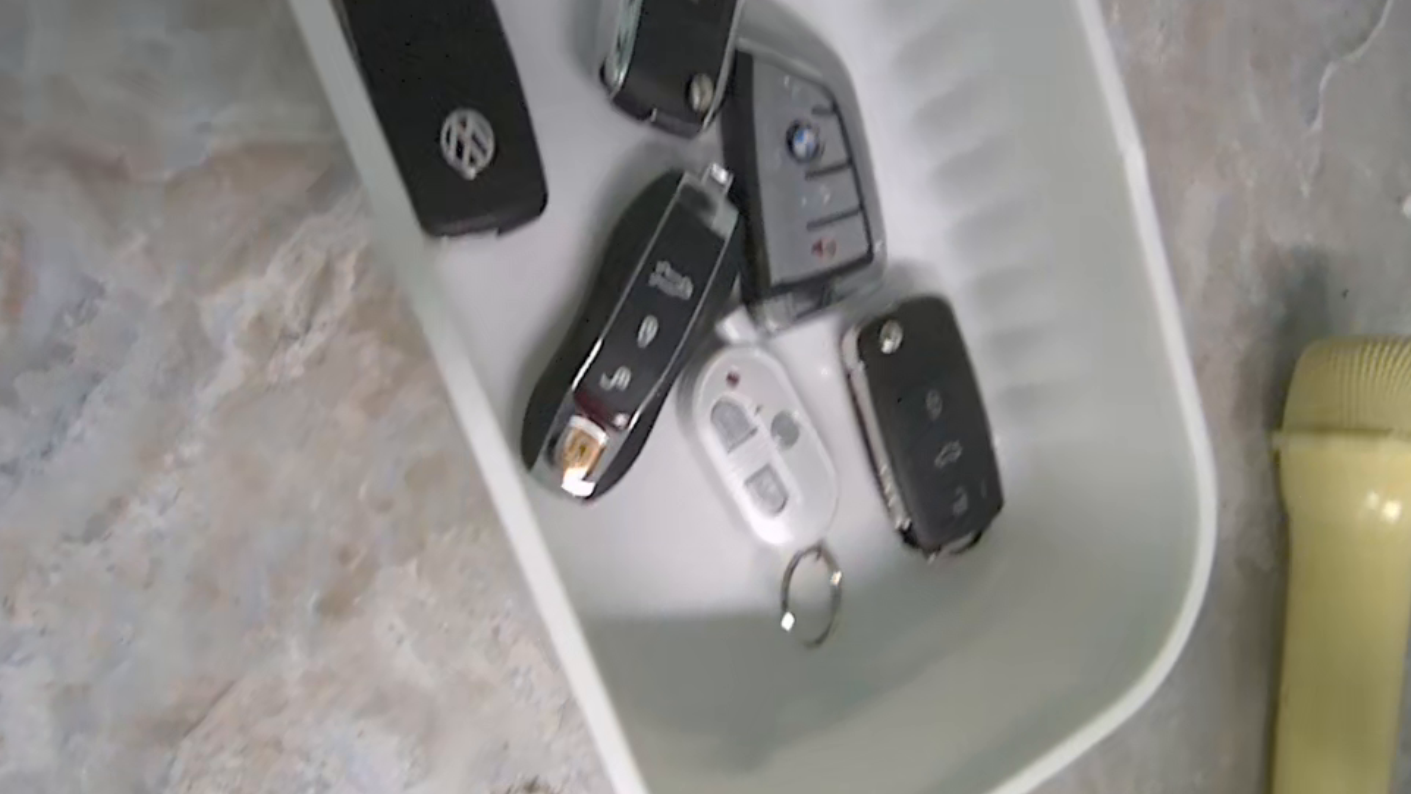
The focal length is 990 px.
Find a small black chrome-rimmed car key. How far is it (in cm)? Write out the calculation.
Location: (663, 286)
Edges: (559, 489), (719, 170)
Apparent span = sqrt((719 - 559)**2 + (489 - 170)**2) = 357 px
Physical span ~ 8.2 cm
Distance = focal length * physical span / apparent span = 990 * 8.2 / 357 = 22.7 cm
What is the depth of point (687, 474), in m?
0.257
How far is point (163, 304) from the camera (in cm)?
21.4
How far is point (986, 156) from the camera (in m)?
0.261
